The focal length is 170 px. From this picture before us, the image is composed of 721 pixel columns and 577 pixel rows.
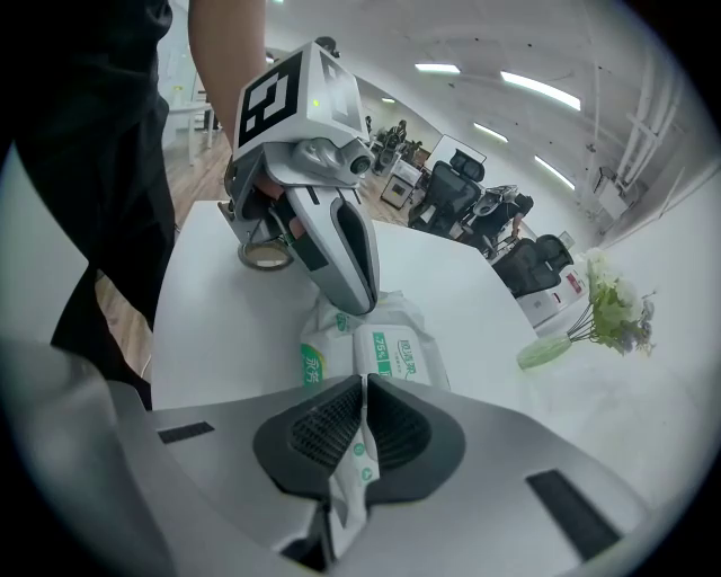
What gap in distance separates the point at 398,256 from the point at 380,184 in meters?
4.407

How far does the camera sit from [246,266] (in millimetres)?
173

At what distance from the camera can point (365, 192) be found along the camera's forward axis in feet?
9.901

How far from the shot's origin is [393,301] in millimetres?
173

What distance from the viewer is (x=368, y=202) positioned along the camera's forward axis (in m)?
2.748

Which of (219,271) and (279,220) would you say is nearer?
(279,220)

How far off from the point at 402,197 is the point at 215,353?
11.195ft

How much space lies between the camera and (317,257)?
11.3 centimetres

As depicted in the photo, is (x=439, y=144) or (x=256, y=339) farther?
(x=439, y=144)

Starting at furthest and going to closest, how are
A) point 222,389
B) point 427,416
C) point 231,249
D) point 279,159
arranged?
point 231,249 > point 222,389 > point 279,159 > point 427,416

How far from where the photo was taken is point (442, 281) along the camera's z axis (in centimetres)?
34.7

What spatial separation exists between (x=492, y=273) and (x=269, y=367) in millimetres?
785

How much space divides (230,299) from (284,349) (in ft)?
0.247

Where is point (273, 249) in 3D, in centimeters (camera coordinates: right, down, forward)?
(-11.7, -5.4, 20.5)

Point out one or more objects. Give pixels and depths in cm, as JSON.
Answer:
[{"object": "soft white packet", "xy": [389, 351], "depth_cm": 12.8}]

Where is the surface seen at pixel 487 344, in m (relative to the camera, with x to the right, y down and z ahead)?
(0.246, 0.106, 0.289)

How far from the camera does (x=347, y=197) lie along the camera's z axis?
140mm

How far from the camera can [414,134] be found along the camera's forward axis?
3625 mm
